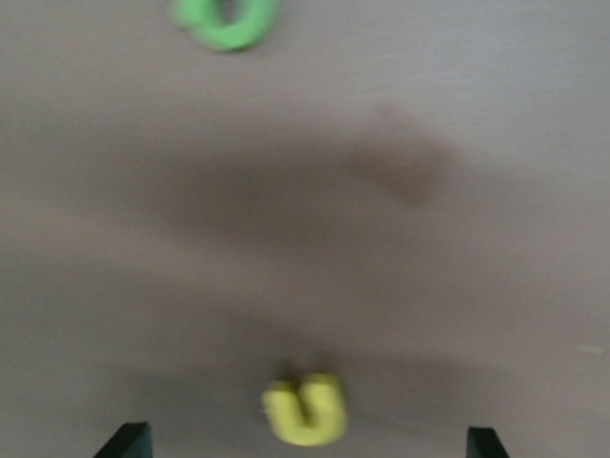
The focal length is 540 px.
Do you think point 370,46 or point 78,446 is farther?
point 78,446

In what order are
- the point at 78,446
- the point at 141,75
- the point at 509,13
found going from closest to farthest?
1. the point at 509,13
2. the point at 141,75
3. the point at 78,446

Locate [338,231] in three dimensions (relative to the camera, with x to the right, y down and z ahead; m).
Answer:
(0.011, 0.001, 0.181)

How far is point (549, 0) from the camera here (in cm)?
15.6

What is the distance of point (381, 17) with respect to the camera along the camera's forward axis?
0.165m

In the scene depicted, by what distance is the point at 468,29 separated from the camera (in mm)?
162

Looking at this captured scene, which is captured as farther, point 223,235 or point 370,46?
point 223,235

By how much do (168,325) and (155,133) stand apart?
0.068 metres

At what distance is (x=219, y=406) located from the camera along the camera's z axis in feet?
0.664

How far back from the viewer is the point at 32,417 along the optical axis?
0.705 feet

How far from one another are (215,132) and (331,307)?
0.071 meters

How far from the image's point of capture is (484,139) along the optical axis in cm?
16.8

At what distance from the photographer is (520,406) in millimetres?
186

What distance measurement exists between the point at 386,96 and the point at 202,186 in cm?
6.8

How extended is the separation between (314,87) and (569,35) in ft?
0.261

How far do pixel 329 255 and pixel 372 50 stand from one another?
6.8 cm

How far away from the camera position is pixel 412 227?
0.582ft

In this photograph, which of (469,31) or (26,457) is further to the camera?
(26,457)

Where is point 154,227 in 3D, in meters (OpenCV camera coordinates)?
(-0.052, 0.000, 0.190)

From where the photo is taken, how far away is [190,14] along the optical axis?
0.166 meters

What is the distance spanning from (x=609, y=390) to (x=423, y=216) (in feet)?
0.302

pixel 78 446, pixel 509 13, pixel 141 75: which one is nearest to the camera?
pixel 509 13

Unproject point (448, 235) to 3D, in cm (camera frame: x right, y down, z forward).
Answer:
(4.8, 0.2, 17.6)
